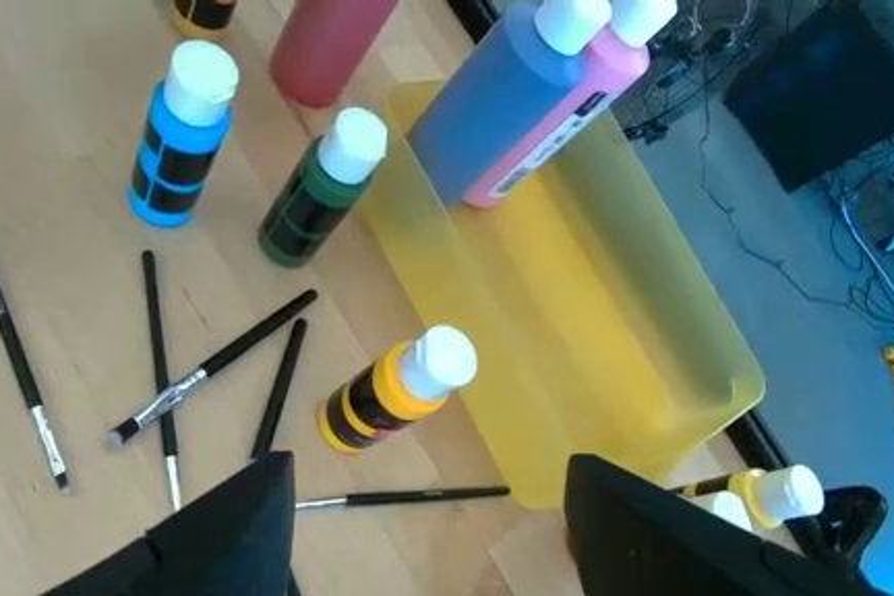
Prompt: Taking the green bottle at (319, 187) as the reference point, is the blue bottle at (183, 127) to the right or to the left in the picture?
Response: Left

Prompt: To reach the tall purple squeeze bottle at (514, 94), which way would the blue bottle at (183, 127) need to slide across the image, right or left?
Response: Right

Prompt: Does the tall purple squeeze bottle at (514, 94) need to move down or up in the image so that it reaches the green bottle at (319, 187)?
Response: Down

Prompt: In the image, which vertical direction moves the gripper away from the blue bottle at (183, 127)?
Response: Down

